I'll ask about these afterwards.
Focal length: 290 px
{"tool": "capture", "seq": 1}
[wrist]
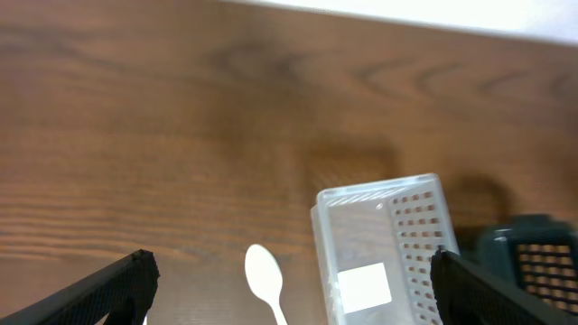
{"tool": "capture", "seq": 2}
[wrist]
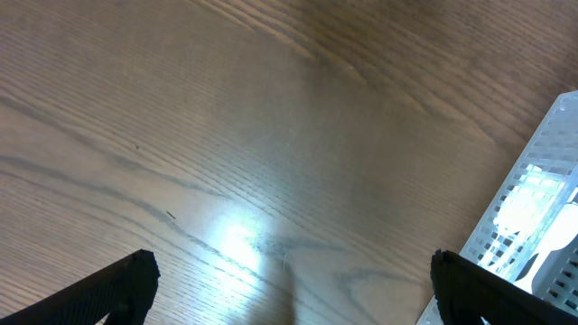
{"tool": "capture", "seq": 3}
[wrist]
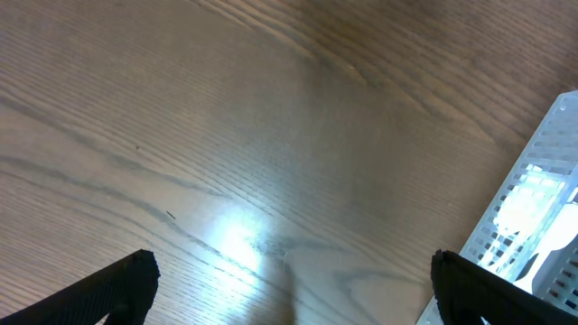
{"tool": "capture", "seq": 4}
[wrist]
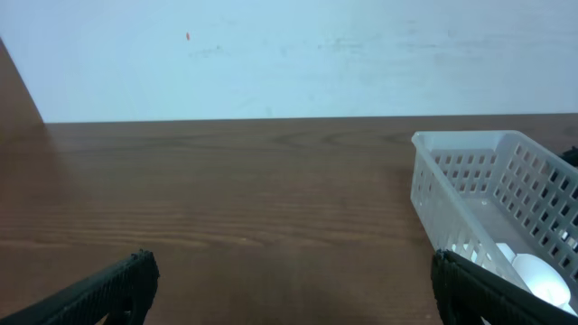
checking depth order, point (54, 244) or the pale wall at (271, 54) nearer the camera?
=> point (54, 244)
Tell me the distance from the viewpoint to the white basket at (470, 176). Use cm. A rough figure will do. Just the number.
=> 36
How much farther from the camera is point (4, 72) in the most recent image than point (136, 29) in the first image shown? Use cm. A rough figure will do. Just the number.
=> 18
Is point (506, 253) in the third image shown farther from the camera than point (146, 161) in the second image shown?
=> No
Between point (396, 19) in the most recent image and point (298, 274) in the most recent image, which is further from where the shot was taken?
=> point (396, 19) in the most recent image
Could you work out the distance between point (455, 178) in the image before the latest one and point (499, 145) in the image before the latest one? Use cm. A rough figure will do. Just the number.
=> 6
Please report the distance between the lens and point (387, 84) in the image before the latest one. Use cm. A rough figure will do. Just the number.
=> 32
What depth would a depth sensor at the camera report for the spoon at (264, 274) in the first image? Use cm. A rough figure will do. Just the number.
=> 33
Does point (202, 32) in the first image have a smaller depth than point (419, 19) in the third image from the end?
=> No
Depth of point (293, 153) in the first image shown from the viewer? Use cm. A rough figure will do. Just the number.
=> 37
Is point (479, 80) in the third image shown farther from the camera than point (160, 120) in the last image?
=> No
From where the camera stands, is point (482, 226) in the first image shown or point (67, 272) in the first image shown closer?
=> point (67, 272) in the first image shown
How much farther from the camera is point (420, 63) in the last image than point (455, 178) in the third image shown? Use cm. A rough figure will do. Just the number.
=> 21
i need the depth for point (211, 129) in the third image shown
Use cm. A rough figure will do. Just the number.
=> 33
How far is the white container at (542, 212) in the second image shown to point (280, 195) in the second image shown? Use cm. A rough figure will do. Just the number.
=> 29
